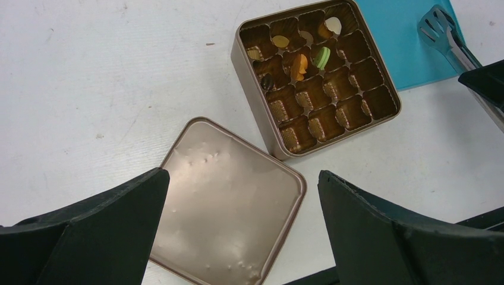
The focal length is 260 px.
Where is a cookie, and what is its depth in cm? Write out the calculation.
Position in the image: (300, 64)
Edges: (294, 80), (304, 55)
Apparent size = √((304 − 294)² + (80 − 55)²) = 27 px
True size ≈ 3.5 cm
Distance = focal length × true size / apparent size = 260 × 3.5 / 27 = 33.7 cm
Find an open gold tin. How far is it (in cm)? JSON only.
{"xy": [387, 110], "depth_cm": 35.7}
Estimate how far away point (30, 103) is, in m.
0.314
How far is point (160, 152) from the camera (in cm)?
33.4
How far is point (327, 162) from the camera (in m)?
0.375
